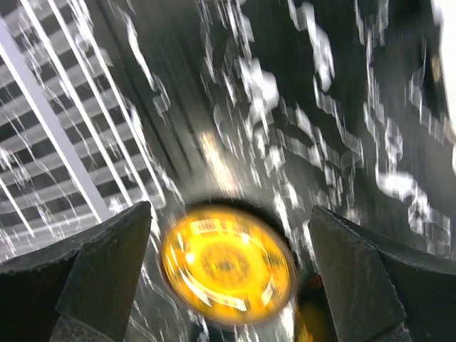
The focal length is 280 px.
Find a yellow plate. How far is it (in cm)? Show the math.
Pixel: (229, 266)
Opposite edges: (181, 219), (276, 313)
Size in the image = √((276 - 181)² + (313 - 219)²) = 134 px
Real size ≈ 14.6 cm
Distance from the camera = focal length · real size / size in the image = 280 · 14.6 / 134 = 30.5 cm
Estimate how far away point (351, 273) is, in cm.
9.6
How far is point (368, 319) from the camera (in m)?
0.085
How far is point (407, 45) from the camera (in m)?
0.193
